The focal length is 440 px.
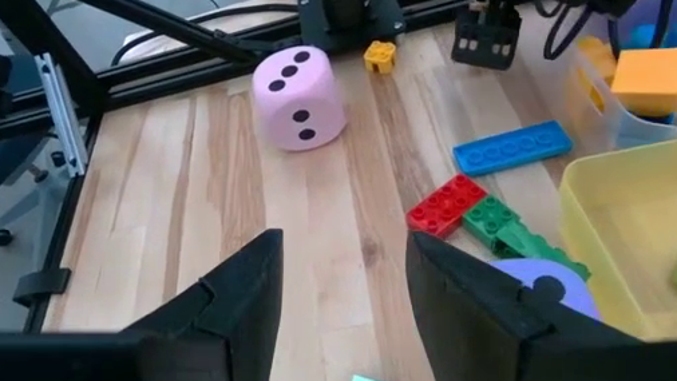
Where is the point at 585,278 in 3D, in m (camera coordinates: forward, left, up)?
(0.316, -0.170, -0.061)

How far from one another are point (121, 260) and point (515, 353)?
446 millimetres

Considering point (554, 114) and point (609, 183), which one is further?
point (554, 114)

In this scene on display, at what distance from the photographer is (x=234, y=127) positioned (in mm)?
510

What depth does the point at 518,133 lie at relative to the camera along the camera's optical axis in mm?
414

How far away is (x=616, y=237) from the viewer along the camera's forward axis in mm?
356

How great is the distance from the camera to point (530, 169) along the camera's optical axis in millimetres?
405

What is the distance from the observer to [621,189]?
35.3 centimetres

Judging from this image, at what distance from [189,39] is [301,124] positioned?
19.6 centimetres

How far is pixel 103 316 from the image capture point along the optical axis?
399mm

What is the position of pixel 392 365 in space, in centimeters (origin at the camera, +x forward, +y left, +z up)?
(33.3, -4.0, -13.1)

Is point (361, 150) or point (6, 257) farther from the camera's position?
point (6, 257)

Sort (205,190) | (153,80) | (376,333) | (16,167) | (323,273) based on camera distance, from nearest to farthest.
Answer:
(376,333) → (323,273) → (205,190) → (153,80) → (16,167)

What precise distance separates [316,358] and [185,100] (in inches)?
14.78

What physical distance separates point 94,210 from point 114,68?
0.750 feet

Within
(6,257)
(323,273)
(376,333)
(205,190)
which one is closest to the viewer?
(376,333)

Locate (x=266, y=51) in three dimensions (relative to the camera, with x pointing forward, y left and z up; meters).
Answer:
(0.543, 0.092, 0.177)

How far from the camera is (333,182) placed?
0.438 meters

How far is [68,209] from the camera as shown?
487mm

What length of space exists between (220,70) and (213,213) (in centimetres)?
21.2

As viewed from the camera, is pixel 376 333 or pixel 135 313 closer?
pixel 376 333

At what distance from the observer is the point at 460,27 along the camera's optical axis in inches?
16.31

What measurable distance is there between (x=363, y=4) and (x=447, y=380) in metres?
0.503
